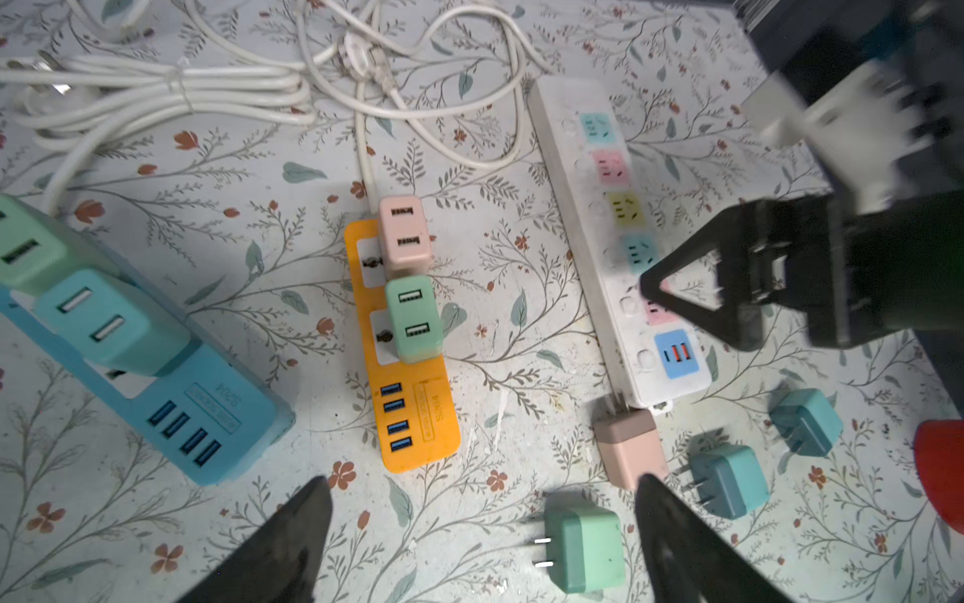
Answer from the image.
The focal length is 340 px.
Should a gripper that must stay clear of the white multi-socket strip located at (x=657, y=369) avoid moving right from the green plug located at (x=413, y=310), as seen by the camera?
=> Yes.
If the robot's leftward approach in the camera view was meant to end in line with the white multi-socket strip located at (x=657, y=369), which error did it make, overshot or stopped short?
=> Overshot.
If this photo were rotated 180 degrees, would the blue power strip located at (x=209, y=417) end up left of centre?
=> No.
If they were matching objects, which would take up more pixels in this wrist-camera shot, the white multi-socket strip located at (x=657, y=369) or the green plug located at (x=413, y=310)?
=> The green plug.
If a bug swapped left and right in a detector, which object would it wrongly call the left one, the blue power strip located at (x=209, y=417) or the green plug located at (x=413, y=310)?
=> The green plug.
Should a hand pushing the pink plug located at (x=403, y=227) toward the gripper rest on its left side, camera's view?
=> Yes.
